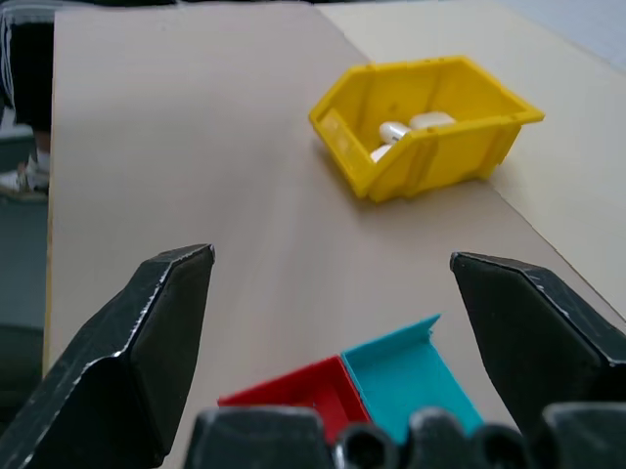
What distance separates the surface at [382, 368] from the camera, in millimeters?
236
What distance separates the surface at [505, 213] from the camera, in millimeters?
356
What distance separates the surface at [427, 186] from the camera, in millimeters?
340
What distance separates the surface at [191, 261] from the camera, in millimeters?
81
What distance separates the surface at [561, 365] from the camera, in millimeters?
63
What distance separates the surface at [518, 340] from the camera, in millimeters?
73
